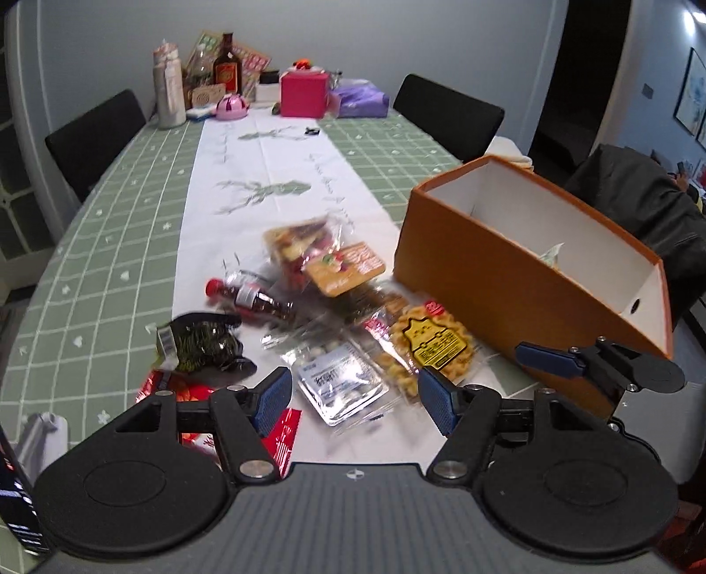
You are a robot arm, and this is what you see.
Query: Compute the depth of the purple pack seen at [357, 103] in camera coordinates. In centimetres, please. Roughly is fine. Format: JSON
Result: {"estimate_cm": 77}
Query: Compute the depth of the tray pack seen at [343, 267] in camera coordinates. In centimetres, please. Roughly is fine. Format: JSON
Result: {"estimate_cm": 27}
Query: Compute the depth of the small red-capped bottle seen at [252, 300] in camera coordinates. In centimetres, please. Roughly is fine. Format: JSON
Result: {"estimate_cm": 29}
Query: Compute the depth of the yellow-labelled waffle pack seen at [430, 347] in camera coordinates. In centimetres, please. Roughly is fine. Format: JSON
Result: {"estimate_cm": 27}
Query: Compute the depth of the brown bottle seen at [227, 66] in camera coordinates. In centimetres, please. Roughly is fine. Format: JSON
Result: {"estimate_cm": 80}
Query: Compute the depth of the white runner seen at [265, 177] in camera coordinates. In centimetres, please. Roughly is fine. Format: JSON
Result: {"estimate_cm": 52}
